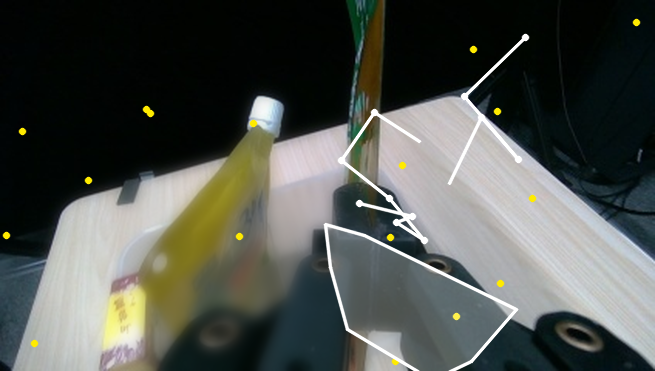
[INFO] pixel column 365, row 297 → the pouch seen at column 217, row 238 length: 0.101 meters
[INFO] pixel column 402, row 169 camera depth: 0.438 meters
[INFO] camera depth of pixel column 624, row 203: 1.150 meters
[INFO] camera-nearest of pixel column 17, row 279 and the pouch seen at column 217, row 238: the pouch seen at column 217, row 238
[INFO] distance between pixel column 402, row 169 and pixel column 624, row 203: 1.173 meters
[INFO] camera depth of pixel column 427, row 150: 0.458 meters
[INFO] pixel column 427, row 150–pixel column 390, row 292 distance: 0.404 meters
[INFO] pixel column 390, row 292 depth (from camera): 0.080 meters
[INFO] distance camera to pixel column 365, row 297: 0.080 meters
